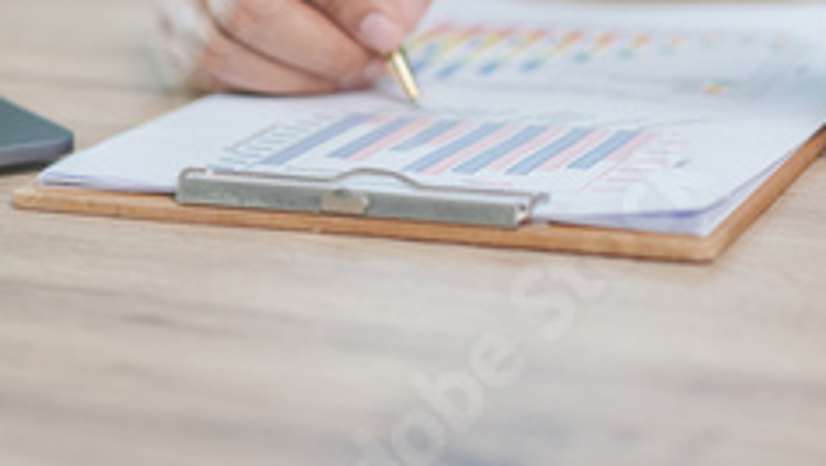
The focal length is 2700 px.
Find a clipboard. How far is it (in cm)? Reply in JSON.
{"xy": [418, 211], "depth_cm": 78.5}
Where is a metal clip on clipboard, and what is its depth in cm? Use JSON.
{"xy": [358, 197], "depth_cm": 79.2}
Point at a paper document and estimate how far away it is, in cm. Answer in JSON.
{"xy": [540, 110], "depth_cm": 88.2}
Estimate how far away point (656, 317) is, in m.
0.726
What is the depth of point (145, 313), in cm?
73.7
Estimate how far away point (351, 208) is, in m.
0.793
